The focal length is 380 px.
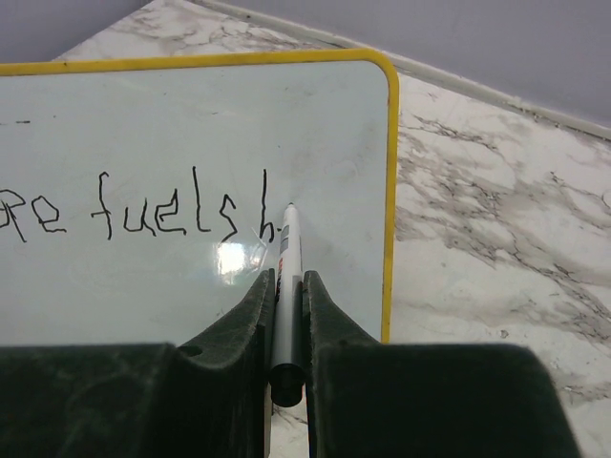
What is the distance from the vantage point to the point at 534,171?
40.2cm

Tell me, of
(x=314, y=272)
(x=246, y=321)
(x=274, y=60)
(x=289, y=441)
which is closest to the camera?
(x=246, y=321)

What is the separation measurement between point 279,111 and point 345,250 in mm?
92

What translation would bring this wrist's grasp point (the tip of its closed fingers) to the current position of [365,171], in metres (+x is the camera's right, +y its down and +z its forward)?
(0.039, -0.055, 0.070)

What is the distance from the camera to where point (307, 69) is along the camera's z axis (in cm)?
19.9

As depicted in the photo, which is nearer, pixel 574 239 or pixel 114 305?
pixel 114 305

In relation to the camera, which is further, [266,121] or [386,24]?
[386,24]

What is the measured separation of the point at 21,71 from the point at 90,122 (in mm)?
40

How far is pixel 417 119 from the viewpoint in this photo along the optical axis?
44.8 centimetres

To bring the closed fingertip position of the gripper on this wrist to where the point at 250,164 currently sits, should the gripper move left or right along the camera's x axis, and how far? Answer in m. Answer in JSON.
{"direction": "left", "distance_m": 0.027}

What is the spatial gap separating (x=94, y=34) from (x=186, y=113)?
0.530 metres

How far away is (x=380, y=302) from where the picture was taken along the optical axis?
248 millimetres

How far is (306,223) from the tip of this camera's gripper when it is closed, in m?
0.083

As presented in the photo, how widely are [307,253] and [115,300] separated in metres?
0.126

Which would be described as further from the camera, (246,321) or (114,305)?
(114,305)

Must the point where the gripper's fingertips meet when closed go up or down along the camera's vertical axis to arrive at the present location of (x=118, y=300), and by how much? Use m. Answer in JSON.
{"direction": "down", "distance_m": 0.024}

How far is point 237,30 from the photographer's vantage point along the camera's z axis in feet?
1.825

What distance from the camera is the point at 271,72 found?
19.9cm

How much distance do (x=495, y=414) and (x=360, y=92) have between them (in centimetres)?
19.7

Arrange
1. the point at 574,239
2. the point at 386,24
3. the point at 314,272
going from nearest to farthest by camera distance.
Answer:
the point at 314,272
the point at 574,239
the point at 386,24

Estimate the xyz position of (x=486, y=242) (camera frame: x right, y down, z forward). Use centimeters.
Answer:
(16.8, 1.0, 35.3)

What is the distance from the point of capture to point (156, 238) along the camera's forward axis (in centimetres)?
22.6

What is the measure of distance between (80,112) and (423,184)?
310mm

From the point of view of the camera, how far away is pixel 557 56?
1.417 feet

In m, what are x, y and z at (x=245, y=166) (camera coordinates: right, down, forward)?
(-0.036, -0.038, 0.215)

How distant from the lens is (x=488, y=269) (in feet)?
1.106

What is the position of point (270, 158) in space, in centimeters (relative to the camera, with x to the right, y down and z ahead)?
(-2.2, -4.2, 21.4)
